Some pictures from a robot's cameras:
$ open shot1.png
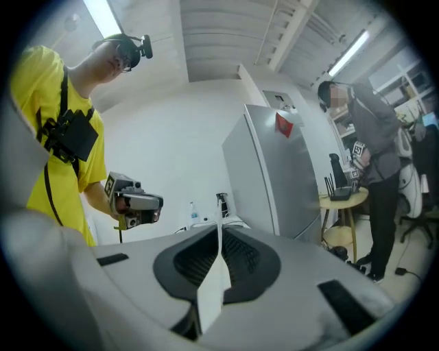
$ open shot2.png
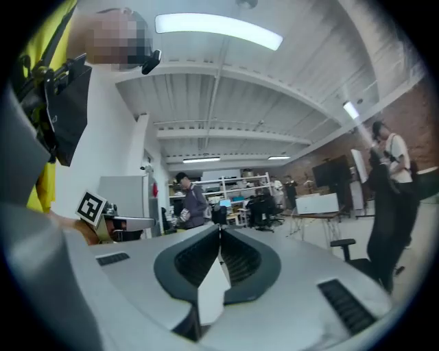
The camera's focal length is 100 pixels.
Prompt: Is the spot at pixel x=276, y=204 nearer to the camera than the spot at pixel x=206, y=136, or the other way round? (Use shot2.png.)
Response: The spot at pixel x=206, y=136

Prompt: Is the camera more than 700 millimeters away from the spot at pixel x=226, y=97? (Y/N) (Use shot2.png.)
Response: Y

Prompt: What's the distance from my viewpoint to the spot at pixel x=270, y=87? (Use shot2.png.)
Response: 1266 millimeters

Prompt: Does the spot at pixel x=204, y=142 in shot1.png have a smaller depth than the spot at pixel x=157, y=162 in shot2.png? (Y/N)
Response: Y

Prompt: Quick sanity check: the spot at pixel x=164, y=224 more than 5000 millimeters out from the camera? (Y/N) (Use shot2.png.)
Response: N

